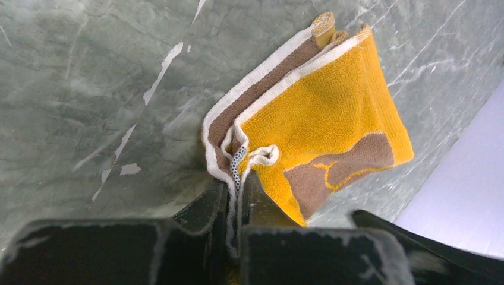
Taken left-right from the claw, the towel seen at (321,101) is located 48 mm right.
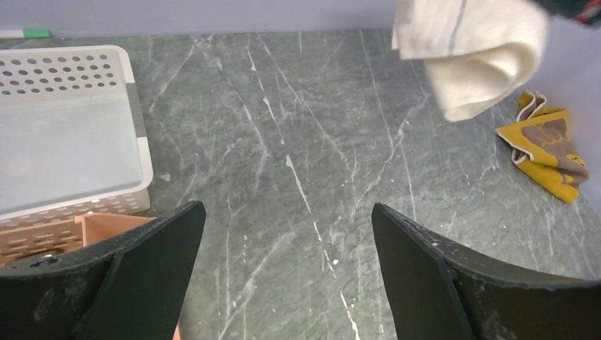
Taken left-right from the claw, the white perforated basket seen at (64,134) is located 306 mm left.
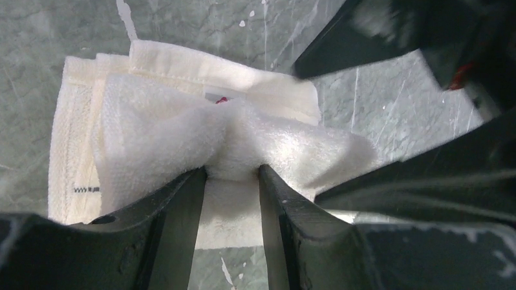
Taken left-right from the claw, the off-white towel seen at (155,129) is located 32 mm left.
